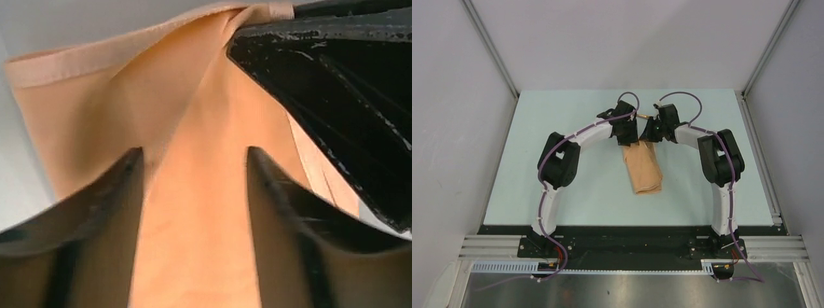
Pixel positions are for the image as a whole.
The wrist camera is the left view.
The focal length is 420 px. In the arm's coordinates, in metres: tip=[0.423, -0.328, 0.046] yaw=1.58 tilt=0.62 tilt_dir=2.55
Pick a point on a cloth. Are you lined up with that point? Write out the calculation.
Cloth: at (174, 103)
Spot straight below the gripper: (176, 135)
Error right in the image ~ -0.001 m
Error up in the image ~ 0.014 m
Image right, in the arm's axes = (cos(yaw), sin(yaw)) = (cos(1.58), sin(1.58)) = (-0.009, 1.000)
Image up, in the arm's axes = (-sin(yaw), cos(yaw)) = (-1.000, -0.009)
Move = error right * image right + error up * image up = -0.001 * (-0.009, 1.000) + 0.014 * (-1.000, -0.009) = (-0.014, -0.001) m
Goal = tip + move = (0.423, -0.328) + (-0.014, -0.001) = (0.409, -0.329) m
Length of the move = sqrt((-0.014)**2 + (-0.001)**2) = 0.014 m
Lined up (within 0.02 m)? 0.014 < 0.02, so yes
